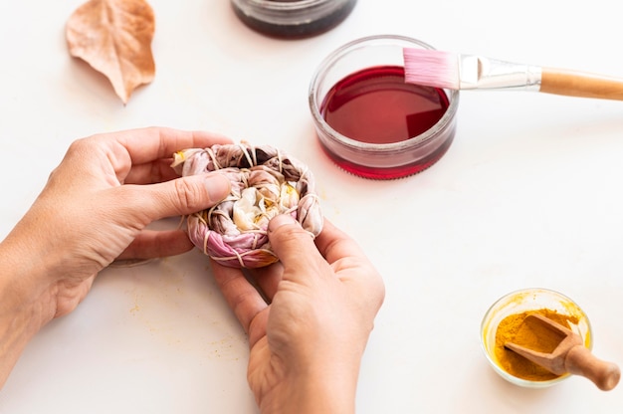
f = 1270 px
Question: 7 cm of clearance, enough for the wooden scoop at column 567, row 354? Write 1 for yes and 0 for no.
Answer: 1

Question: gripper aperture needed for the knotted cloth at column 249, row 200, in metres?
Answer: It's about 0.084 m across.

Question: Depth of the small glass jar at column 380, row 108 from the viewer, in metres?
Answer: Depth: 0.924 m.

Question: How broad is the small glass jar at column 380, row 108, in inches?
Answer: I'd put it at 4.2 in.

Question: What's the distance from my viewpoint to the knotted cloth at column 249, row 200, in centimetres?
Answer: I'd say 85.6 cm.

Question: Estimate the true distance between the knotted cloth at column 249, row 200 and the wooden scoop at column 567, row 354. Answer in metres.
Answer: approx 0.233 m

